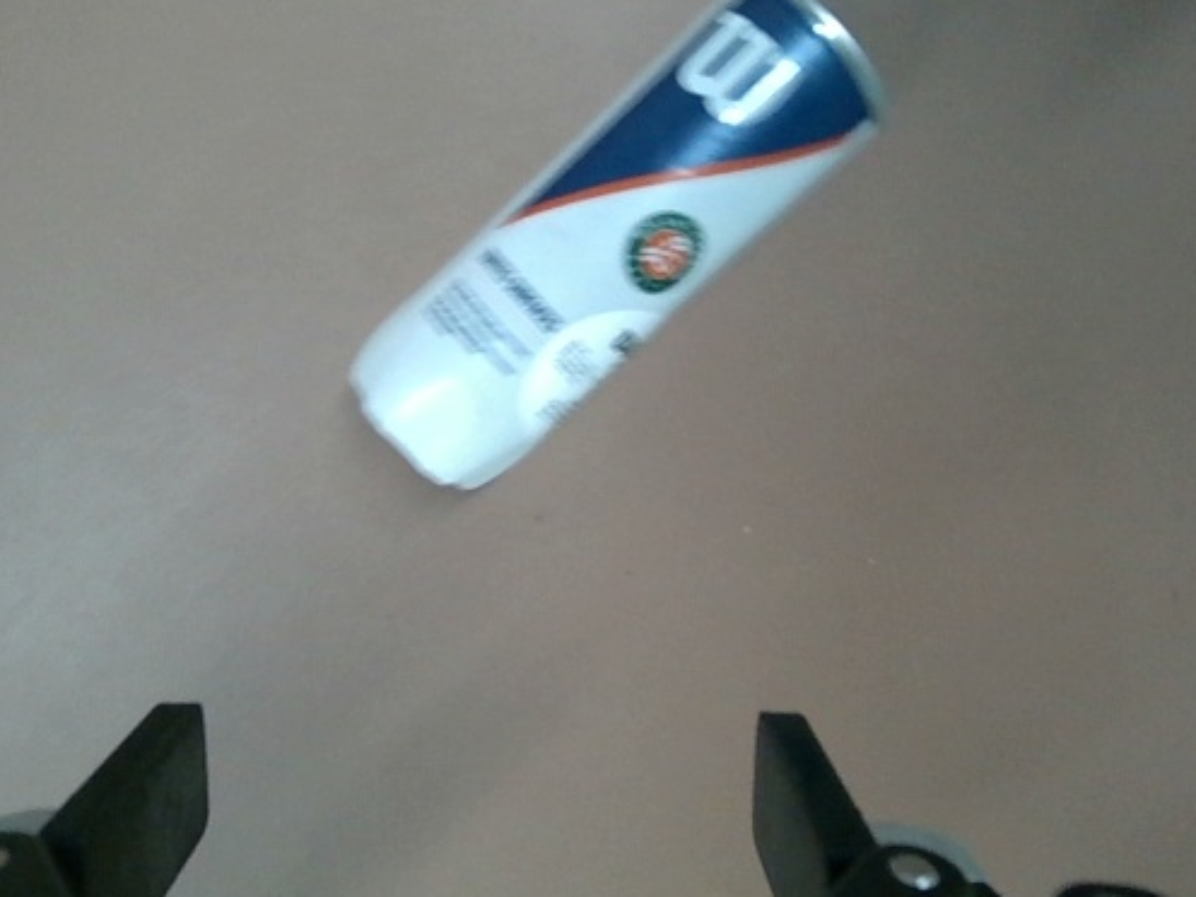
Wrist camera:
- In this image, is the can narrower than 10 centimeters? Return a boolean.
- true
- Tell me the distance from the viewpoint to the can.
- ~31.4 centimeters
